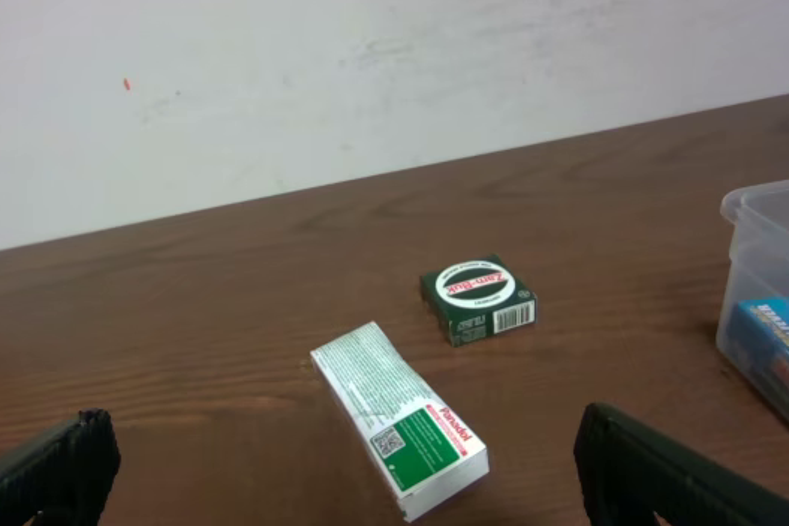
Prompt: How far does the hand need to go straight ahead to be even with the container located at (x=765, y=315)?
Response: 14.4 cm.

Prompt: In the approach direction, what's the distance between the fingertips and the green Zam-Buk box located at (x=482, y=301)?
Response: 21.7 cm.

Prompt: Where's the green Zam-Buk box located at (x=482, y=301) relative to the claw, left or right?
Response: Right.

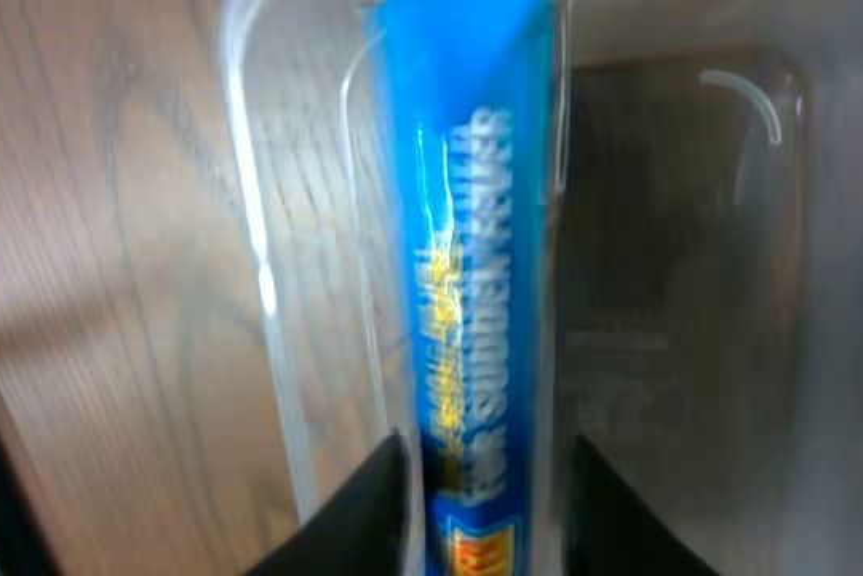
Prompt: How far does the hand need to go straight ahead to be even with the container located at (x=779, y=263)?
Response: 8.4 cm.

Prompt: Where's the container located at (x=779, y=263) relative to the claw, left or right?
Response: Right.

